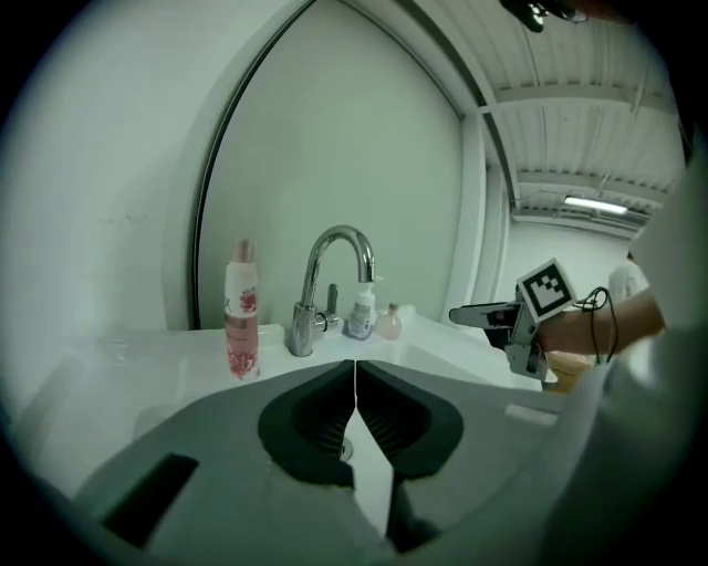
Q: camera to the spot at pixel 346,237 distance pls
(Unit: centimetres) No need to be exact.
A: Approximately 24 centimetres.
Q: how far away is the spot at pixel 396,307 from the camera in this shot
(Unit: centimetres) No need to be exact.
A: Approximately 50 centimetres.
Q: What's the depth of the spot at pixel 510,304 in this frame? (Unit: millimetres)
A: Approximately 203 millimetres.
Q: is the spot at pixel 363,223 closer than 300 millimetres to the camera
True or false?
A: False.
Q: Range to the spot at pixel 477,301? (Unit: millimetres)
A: Approximately 2007 millimetres.
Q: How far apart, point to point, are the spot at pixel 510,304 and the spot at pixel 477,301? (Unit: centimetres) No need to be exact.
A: Approximately 233 centimetres.
